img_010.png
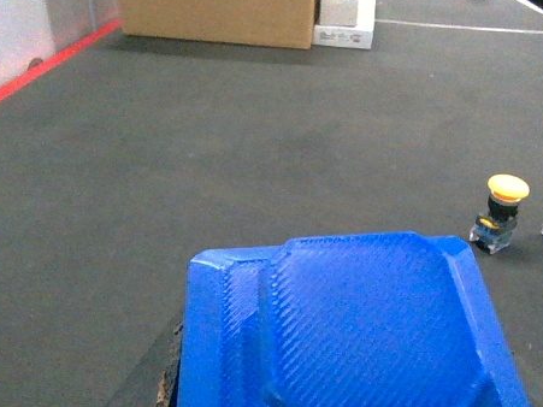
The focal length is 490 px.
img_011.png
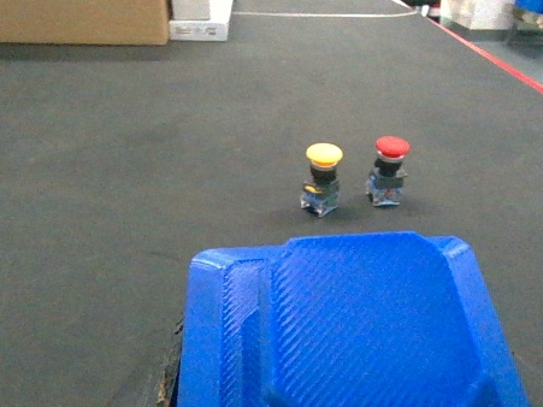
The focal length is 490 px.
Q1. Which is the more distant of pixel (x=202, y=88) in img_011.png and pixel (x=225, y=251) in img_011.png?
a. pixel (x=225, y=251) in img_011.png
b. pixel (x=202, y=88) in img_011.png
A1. b

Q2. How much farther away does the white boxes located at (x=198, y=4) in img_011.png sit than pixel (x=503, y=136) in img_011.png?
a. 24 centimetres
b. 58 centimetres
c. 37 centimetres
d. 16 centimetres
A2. c

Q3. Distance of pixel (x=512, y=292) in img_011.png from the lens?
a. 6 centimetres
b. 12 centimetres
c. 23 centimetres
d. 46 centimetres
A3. d

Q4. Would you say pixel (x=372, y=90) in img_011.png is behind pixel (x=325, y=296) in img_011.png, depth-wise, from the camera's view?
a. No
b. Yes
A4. b

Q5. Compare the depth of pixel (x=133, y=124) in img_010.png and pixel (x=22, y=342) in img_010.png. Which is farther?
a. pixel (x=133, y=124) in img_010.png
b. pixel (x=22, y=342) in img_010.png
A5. a

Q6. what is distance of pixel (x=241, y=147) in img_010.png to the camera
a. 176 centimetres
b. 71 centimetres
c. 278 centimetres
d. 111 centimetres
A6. b

